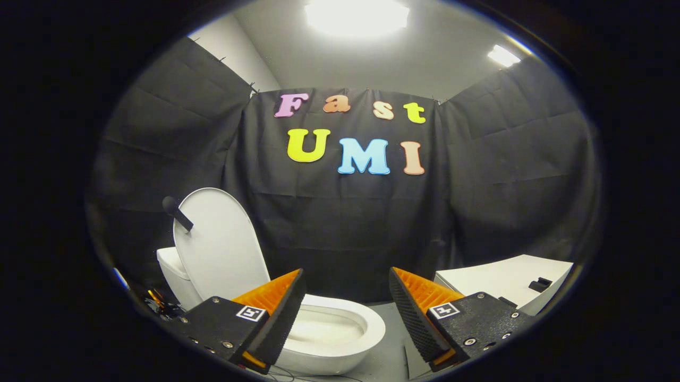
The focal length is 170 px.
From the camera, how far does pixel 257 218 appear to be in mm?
1055

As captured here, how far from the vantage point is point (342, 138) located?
3.703ft

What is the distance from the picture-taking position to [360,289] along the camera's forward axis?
3.520ft

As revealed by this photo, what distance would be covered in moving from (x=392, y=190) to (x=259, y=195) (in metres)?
0.88

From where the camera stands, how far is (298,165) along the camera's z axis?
109.9cm

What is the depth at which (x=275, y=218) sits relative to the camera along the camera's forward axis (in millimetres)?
1068

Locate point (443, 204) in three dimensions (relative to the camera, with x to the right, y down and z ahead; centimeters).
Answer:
(67.3, 5.2, 107.8)

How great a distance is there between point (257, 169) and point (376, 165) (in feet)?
2.68

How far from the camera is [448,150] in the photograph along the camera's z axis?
3.705ft

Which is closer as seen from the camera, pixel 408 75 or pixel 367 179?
pixel 367 179

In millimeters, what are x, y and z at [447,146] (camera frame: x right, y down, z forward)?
(790, -465, 1142)

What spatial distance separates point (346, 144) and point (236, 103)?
3.314 feet

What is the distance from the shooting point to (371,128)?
1.14m

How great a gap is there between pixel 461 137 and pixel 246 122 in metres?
1.63

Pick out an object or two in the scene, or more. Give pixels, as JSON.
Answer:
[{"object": "tank", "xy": [172, 271]}, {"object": "toilet", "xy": [340, 334]}]

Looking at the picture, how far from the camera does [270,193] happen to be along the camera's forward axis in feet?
3.51
